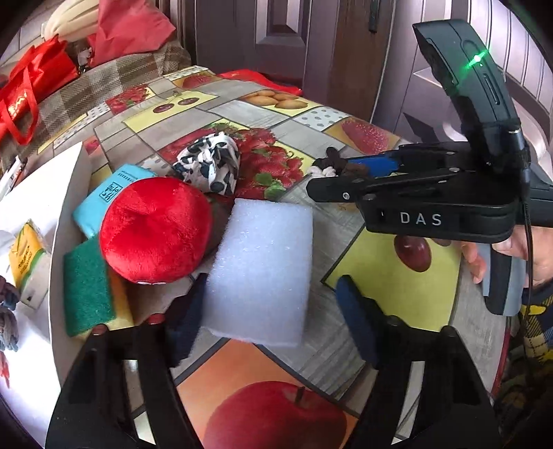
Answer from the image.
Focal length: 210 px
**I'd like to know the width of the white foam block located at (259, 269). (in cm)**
5cm

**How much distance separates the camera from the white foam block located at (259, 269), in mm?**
111mm

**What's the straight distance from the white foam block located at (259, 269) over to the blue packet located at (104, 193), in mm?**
140mm

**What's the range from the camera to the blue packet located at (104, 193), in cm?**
13cm

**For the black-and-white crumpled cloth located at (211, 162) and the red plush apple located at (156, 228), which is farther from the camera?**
The black-and-white crumpled cloth

